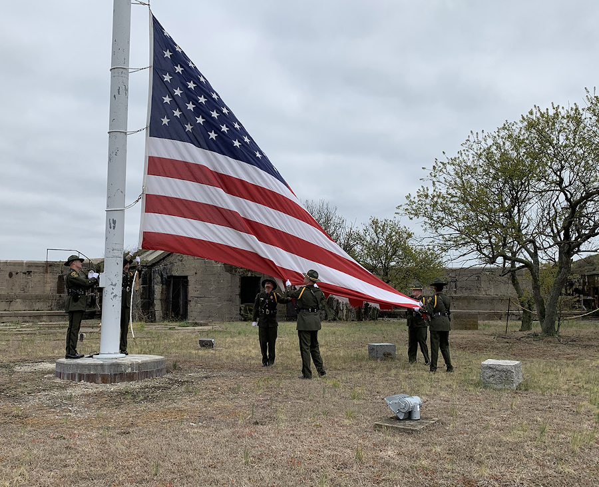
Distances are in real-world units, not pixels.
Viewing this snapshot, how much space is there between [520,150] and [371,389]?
1235cm

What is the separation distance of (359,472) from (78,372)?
5309mm

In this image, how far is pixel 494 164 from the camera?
18344mm

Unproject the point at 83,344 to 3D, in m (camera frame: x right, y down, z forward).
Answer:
(-5.75, 2.69, 15.16)

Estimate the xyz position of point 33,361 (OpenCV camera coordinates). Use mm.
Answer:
(-5219, 2312, 11180)

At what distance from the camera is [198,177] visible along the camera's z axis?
8797 mm

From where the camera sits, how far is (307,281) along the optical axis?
898 centimetres

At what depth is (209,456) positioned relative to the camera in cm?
484

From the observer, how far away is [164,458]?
15.7 feet

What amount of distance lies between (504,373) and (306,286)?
331cm

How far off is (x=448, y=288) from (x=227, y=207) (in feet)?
92.8

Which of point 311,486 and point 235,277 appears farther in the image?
point 235,277

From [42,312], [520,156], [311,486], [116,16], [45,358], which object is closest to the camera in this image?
[311,486]

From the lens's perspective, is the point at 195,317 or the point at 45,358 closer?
the point at 45,358

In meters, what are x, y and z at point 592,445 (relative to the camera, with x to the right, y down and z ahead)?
(2.78, 1.92, 5.41)

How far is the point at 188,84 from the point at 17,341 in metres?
10.4

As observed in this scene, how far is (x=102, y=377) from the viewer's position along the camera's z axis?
8.24 m

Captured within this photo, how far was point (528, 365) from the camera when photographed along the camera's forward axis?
11852 mm

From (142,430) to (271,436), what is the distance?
4.42 ft

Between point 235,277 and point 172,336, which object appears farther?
point 235,277

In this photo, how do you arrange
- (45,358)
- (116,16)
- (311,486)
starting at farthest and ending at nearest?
1. (45,358)
2. (116,16)
3. (311,486)

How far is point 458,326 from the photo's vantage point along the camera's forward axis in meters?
25.9

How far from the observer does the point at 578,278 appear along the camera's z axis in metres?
31.0
